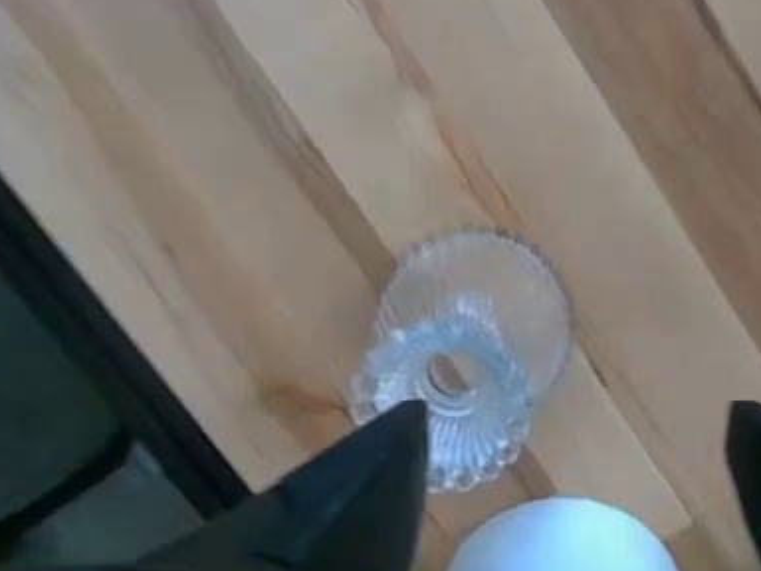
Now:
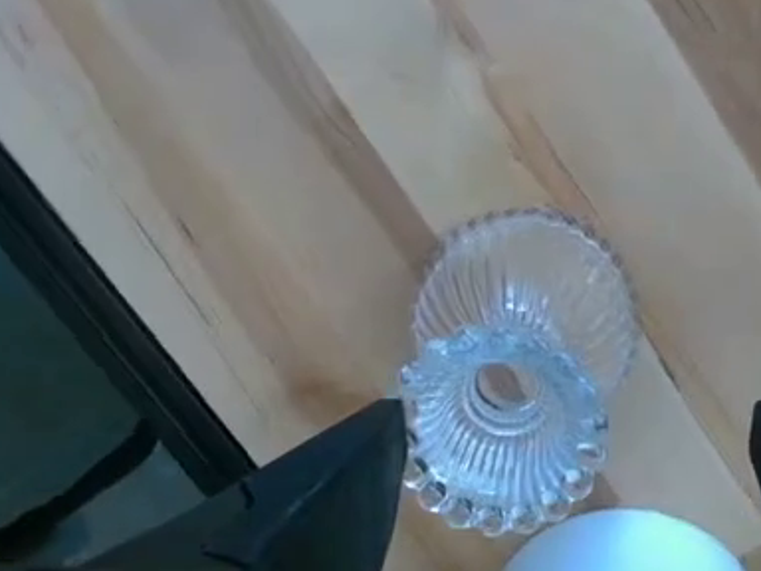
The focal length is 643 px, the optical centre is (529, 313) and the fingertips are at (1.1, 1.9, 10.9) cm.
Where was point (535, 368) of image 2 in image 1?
[475, 355]
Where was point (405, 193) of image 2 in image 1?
[365, 217]
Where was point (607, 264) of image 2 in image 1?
[546, 277]
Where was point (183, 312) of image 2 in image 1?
[163, 322]
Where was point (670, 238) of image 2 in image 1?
[600, 258]
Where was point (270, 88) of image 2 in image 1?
[245, 123]
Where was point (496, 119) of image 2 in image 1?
[446, 154]
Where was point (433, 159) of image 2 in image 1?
[389, 188]
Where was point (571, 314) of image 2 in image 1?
[513, 318]
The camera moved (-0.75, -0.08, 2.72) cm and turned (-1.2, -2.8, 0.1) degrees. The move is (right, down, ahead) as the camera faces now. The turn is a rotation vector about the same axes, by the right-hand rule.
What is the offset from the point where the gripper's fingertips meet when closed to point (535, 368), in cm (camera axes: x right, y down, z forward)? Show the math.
Same point in image 1: (475, 355)
Lens distortion: small
Without the rotation = (475, 355) rotated by (1.2, 2.8, -0.1) degrees = (507, 341)
Parallax in x = 507 - 535 = -28 px
Pixels from centre = 507 - 529 = -22 px
Depth = (focal length * move right - pixels from centre * move ahead) / parallax = (643 * (-0.75) - (-22) * 2.72) / (-28) = (-482.25 - (-59.84)) / (-28) = -422.41 / (-28) = 15.1 cm
Right of the camera = (x - centre x) * depth / focal length = (535 - 529) * 15.1 / 643 = 0.1 cm
Down from the camera = (y - centre y) * depth / focal length = (368 - 313) * 15.1 / 643 = 1.3 cm
From the fingertips = (right, down, depth) - fingertips = (0.1, 1.3, 15.1) - (1.1, 1.9, 10.9) = (-1.0, -0.6, 4.2) cm
Between the fingers? no
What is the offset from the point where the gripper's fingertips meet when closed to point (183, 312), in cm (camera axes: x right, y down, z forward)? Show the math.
Same point in image 1: (163, 322)
Lens distortion: small
Without the rotation = (163, 322) rotated by (1.2, 2.8, -0.1) degrees = (204, 309)
Parallax in x = 204 - 183 = 21 px
Pixels from centre = 204 - 529 = -325 px
Depth = (focal length * move right - pixels from centre * move ahead) / parallax = (643 * (-0.75) - (-325) * 2.72) / 21 = (-482.25 - (-884)) / 21 = 401.75 / 21 = 19.1 cm
Right of the camera = (x - centre x) * depth / focal length = (183 - 529) * 19.1 / 643 = -10.3 cm
Down from the camera = (y - centre y) * depth / focal length = (312 - 313) * 19.1 / 643 = 0.0 cm
From the fingertips = (right, down, depth) - fingertips = (-10.3, 0.0, 19.1) - (1.1, 1.9, 10.9) = (-11.4, -1.9, 8.2) cm
Between the fingers? no
